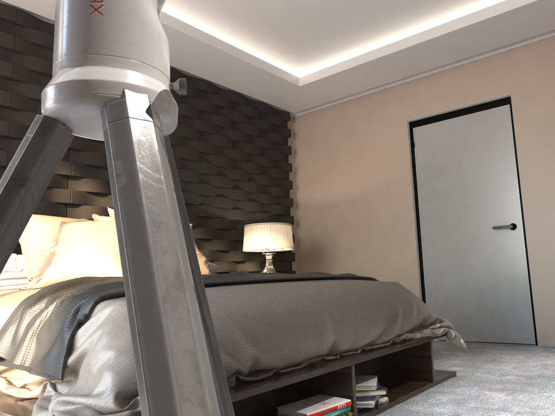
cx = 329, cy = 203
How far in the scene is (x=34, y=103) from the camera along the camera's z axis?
128 inches

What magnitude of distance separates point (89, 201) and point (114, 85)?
11.5 feet

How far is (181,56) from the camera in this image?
4.02 m

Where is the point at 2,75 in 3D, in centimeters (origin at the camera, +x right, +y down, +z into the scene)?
(-212, -83, 310)

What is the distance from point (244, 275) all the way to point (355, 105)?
3055mm

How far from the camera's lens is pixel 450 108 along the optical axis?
174 inches

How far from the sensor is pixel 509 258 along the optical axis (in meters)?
4.03

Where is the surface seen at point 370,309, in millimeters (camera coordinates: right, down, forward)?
(194, 503, 2265)

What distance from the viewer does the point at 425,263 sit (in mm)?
4489

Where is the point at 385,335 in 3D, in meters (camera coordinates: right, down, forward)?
(0.27, 0.65, 2.33)

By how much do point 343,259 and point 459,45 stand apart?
2.35 metres

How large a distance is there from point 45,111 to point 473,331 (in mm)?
4234

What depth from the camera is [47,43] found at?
3341 mm

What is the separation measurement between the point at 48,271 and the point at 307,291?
1.30 m

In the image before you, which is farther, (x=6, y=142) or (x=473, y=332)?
(x=473, y=332)

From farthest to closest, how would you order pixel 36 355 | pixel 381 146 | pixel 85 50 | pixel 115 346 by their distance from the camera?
pixel 381 146, pixel 36 355, pixel 115 346, pixel 85 50

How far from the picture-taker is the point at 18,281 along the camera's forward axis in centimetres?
261

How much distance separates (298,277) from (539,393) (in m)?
1.31

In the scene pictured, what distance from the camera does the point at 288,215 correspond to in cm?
524

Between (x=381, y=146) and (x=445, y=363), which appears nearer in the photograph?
(x=445, y=363)

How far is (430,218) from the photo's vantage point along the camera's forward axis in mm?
4505

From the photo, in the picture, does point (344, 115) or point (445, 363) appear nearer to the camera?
point (445, 363)

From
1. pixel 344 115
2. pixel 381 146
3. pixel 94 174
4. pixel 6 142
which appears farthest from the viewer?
pixel 344 115
